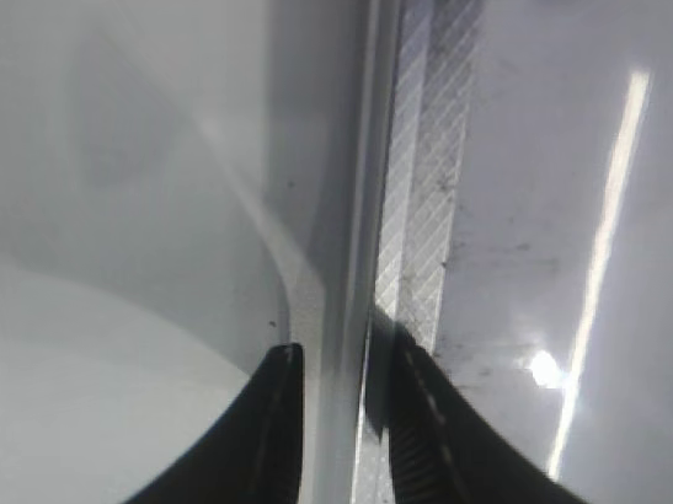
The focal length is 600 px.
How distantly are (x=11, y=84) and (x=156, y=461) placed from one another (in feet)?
0.27

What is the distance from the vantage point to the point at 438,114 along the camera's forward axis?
0.11m

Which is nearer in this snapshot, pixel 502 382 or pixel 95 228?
pixel 95 228

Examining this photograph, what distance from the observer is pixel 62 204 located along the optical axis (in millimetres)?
104

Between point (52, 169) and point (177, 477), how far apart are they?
5.7cm

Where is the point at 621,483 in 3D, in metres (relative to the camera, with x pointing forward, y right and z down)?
(0.171, 0.079, 0.064)

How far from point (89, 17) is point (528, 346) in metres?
0.11

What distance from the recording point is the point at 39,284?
0.356ft

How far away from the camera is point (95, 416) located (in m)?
0.12

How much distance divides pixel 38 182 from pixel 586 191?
10.5 cm

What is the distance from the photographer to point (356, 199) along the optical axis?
116mm

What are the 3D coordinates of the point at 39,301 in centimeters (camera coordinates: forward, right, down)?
(11.0, -5.3, 0.9)

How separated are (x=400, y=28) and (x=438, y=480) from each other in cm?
6.9

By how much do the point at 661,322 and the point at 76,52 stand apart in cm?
14.1

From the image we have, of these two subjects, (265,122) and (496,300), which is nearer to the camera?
(265,122)

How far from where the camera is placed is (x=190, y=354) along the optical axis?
0.405ft

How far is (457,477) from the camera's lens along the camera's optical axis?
75 mm

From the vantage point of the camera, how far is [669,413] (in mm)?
166

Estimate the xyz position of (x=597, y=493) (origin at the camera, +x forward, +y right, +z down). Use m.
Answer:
(0.169, 0.071, 0.066)

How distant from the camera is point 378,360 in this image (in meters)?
0.12

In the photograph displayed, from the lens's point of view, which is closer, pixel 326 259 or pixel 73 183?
pixel 73 183
